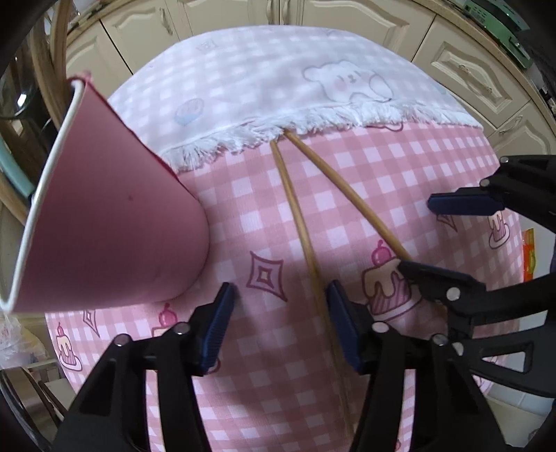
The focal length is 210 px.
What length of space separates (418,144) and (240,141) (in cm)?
14.6

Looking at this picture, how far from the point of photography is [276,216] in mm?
132

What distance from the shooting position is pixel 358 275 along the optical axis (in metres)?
0.12

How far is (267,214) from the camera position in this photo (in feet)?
0.43

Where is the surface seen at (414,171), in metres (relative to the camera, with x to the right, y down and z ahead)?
(0.104, -0.047, 0.138)

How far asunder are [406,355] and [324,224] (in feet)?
0.29

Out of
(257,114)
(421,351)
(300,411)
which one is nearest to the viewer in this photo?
(421,351)

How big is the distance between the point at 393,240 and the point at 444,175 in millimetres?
85

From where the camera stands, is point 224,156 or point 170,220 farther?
point 224,156

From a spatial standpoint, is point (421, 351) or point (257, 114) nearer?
point (421, 351)

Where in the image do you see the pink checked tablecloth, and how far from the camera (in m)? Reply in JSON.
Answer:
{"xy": [410, 163], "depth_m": 0.140}

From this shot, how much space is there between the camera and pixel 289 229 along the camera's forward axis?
5.11 inches

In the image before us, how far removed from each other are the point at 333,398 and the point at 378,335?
83mm

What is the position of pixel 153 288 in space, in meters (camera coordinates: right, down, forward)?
(-0.058, 0.026, 0.084)

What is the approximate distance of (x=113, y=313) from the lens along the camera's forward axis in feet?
0.39

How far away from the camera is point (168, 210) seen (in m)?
0.08

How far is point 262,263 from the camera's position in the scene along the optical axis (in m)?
0.13

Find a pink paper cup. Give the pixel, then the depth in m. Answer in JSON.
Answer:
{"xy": [115, 216], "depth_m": 0.047}

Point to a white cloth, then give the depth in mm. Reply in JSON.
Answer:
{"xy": [264, 87], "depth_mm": 149}

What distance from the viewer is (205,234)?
124 millimetres
